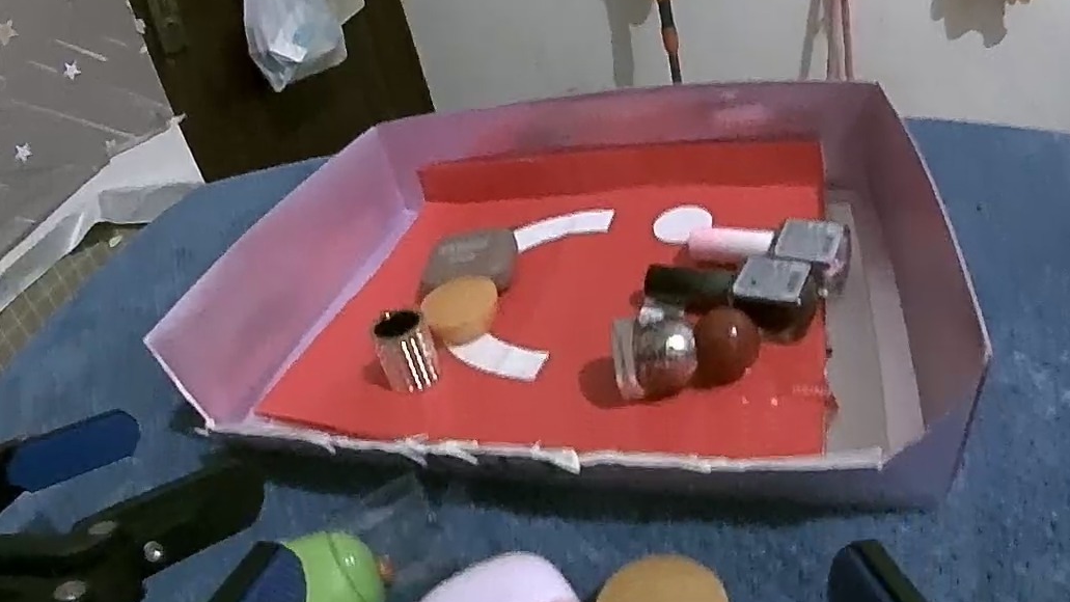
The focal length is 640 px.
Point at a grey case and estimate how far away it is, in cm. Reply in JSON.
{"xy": [472, 260], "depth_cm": 32.4}
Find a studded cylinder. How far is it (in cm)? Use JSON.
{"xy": [408, 351], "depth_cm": 26.6}
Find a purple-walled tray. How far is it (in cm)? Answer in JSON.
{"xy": [958, 309], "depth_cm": 16.6}
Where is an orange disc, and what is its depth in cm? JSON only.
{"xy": [460, 309], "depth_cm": 29.8}
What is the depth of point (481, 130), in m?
0.373
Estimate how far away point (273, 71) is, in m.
0.988
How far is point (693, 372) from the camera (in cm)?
23.6
